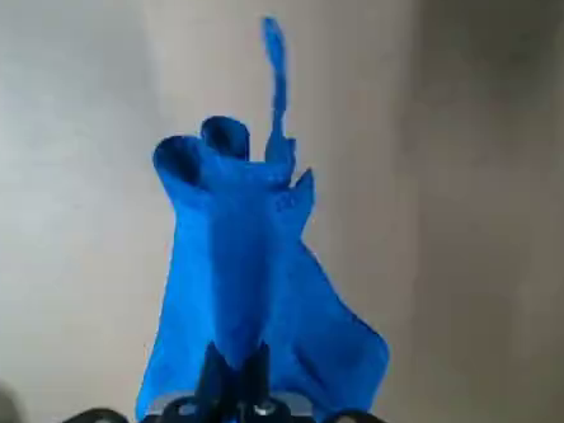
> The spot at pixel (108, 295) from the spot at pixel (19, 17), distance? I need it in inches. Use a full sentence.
As the crow flies, the spot at pixel (108, 295) to the spot at pixel (19, 17) is 9.3 in.
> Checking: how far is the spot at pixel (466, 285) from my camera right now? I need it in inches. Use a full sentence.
Measured from the camera, the spot at pixel (466, 285) is 16.6 in away.
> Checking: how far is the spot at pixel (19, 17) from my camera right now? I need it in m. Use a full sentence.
In camera coordinates, the spot at pixel (19, 17) has a depth of 0.324 m.
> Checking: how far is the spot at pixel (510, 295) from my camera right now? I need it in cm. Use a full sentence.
The spot at pixel (510, 295) lies at roughly 42.7 cm from the camera.
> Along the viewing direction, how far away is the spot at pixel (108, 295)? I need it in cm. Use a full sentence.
The distance between the lens and the spot at pixel (108, 295) is 43.6 cm.
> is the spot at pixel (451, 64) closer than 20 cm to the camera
Nope.
